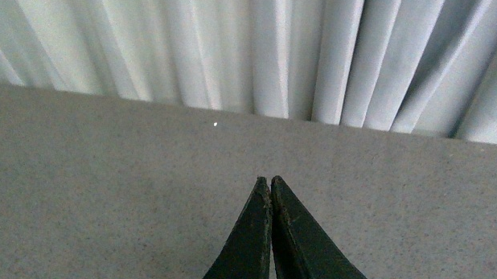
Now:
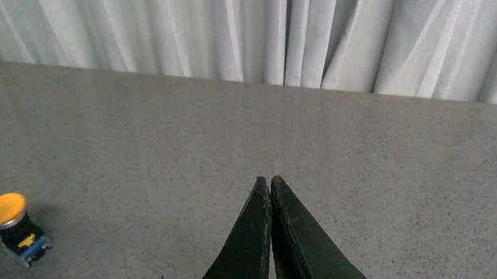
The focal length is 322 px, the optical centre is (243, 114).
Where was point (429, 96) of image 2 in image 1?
out of view
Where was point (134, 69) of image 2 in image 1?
[148, 98]
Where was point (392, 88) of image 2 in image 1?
[489, 135]
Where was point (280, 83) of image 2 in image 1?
[336, 122]
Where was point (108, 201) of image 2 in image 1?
out of view
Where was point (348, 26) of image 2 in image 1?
[445, 60]
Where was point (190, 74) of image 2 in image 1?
[219, 107]
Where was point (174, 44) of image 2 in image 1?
[199, 71]
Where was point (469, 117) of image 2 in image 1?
out of view
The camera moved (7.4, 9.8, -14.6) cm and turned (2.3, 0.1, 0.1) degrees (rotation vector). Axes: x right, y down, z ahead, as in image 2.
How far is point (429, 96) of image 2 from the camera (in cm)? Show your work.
In image 1: out of view, so can't triangulate
Depth by eye: about 59.8 cm
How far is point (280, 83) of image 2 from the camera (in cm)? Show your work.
In image 1: (336, 122)
Lens distortion: small
With the camera's turn undone = (336, 122) rotated by (-2.3, -0.1, -0.1) degrees = (336, 135)
Disparity in x = 336 - 280 = 56 px
Pixels from centre = 336 - 243 = 93 px
Depth = (focal length * move right - pixels from centre * move ahead) / disparity = (322 * 7.4 - 93 * (-14.6)) / 56 = (2382.8 - (-1357.8)) / 56 = 3740.6 / 56 = 66.8 cm
